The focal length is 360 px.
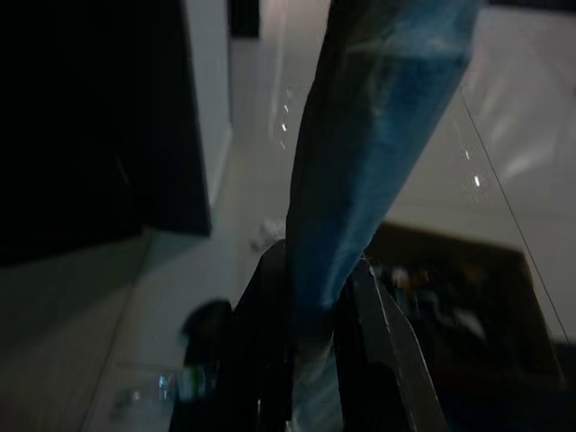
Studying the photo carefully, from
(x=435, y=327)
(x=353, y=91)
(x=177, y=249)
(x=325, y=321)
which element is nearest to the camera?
(x=353, y=91)

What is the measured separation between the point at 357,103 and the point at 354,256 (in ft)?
0.09

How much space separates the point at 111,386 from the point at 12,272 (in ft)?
1.28

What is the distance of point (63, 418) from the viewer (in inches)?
24.87

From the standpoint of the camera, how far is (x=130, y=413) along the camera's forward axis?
64.0 centimetres

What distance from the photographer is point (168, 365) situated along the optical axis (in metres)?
0.70

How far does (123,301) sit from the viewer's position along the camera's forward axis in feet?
2.57

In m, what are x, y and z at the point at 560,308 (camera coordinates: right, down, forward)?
(0.645, 0.214, 0.853)

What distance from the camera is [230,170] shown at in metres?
1.01

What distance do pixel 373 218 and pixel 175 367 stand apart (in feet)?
2.41

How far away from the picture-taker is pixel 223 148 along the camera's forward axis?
35.95 inches

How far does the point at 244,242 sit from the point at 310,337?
80.2 cm

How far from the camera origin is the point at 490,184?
1.08 m

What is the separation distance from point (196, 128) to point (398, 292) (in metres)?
0.49

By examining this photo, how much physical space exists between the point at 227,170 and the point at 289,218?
0.96m

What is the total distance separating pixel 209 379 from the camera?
2.133ft

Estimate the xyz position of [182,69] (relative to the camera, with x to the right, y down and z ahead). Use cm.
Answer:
(-16.2, -22.4, 54.2)

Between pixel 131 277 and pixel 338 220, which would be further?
pixel 131 277

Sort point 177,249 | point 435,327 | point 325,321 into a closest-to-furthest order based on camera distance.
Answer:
point 325,321, point 435,327, point 177,249

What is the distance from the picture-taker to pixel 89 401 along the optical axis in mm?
650

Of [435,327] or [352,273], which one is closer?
[352,273]

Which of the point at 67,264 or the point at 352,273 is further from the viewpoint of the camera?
the point at 67,264

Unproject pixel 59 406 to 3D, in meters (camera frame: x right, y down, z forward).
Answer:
(-0.413, 0.339, 0.644)
